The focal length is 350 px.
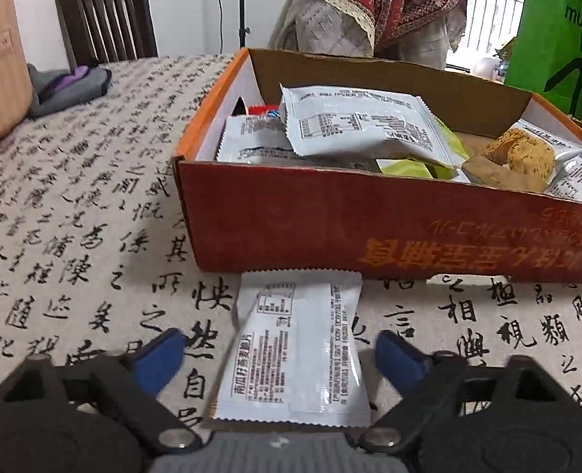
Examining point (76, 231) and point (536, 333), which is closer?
point (536, 333)

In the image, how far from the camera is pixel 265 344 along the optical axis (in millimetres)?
144

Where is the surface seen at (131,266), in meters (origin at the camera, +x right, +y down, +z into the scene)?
(-0.092, 0.017, 0.189)

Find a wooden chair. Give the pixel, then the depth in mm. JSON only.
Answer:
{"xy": [105, 14], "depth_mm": 679}

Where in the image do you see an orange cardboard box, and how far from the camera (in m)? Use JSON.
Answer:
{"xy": [378, 226], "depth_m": 0.159}

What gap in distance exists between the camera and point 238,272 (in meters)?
0.187

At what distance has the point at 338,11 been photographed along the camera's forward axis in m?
0.868

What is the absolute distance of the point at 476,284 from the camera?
7.48 inches

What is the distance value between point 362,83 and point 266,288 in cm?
24.7

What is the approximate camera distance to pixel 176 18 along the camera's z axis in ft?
3.906

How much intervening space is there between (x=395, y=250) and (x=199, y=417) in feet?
0.394

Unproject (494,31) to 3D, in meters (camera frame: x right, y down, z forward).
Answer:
(2.117, -2.135, 2.757)

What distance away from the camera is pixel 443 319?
172 mm

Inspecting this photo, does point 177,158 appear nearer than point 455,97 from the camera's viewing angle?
Yes

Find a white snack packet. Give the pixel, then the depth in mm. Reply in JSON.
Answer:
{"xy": [298, 335], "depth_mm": 147}

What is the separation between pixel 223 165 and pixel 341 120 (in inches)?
2.37

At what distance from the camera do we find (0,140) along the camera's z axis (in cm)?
32.5

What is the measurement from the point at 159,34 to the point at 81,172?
1.096 m

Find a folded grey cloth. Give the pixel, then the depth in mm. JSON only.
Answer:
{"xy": [69, 89], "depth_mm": 397}

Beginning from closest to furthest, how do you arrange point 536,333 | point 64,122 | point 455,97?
point 536,333 → point 455,97 → point 64,122

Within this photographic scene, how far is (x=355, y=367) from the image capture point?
0.138m
